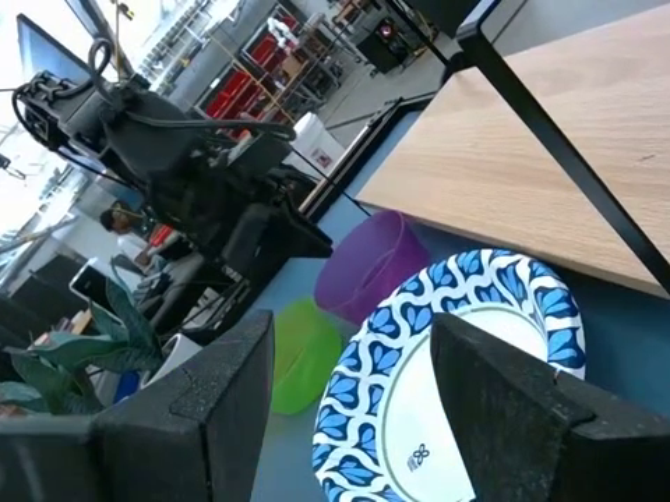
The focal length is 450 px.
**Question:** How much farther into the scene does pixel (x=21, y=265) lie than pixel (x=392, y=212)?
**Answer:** Around 312.2 centimetres.

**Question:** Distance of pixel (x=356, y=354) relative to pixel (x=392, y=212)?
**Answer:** Around 16.7 centimetres.

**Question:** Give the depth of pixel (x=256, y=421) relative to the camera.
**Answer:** Around 8.4 centimetres.

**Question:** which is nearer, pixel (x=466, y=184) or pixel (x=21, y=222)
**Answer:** Pixel (x=466, y=184).

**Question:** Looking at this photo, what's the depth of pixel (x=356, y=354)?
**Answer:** Around 34.4 centimetres.

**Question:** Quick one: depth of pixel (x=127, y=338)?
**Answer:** Around 63.5 centimetres.

